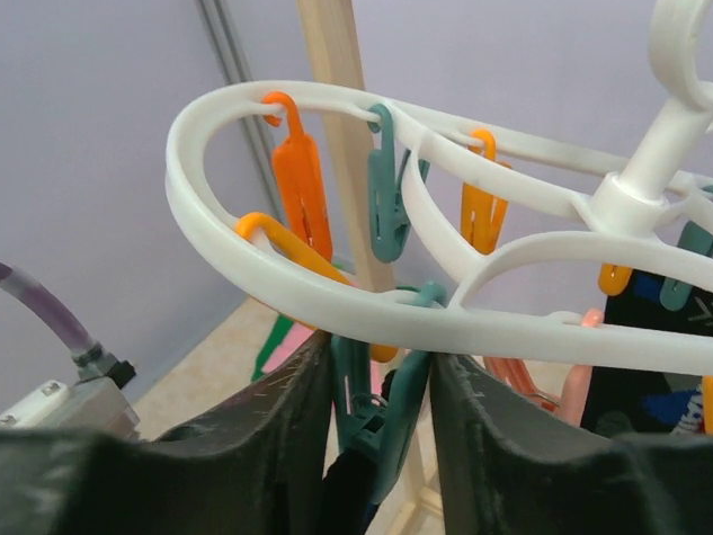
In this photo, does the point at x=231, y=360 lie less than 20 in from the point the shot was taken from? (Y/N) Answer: N.
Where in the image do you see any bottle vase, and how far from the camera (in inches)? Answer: I don't see the bottle vase anywhere in the frame.
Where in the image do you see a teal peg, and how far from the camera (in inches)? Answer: x=373, y=419, 5 in
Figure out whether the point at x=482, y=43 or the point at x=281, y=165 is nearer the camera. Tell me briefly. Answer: It looks like the point at x=281, y=165 is nearer.
